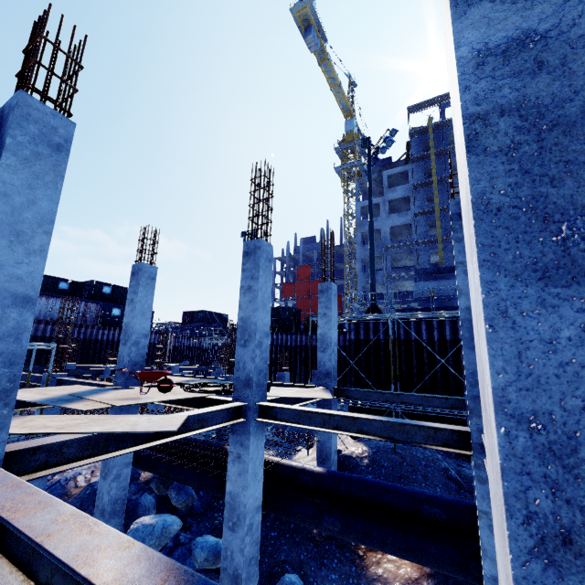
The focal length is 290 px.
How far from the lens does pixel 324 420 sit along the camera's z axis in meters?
6.24

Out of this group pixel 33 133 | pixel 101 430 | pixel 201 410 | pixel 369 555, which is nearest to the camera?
pixel 33 133

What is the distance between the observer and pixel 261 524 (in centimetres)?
916

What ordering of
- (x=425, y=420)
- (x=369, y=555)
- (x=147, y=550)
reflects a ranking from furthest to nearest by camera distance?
(x=425, y=420) > (x=369, y=555) > (x=147, y=550)

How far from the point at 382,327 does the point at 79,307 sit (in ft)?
92.8

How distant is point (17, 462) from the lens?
11.2 feet

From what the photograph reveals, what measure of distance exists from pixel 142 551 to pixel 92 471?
15464 millimetres

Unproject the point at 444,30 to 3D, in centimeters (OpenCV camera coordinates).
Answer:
(78, -135, 150)

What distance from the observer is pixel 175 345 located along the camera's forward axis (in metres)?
39.2

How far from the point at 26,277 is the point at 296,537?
962 centimetres

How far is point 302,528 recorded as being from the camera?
8875mm

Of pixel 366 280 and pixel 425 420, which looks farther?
pixel 366 280

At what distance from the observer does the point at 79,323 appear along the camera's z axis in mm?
27969

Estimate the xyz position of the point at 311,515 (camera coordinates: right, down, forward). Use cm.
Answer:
(49, 583, 766)

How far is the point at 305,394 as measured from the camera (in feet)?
28.7

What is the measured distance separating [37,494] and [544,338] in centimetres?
341

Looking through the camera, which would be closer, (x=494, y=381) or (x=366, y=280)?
(x=494, y=381)

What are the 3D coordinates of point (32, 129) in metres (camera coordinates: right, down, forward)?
(-3.17, -1.99, 3.57)

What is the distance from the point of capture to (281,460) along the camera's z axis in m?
8.62

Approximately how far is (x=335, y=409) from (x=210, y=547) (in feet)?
18.8

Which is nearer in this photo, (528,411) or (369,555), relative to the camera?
(528,411)

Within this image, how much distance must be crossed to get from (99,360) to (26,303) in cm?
2854

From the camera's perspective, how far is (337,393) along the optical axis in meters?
11.2
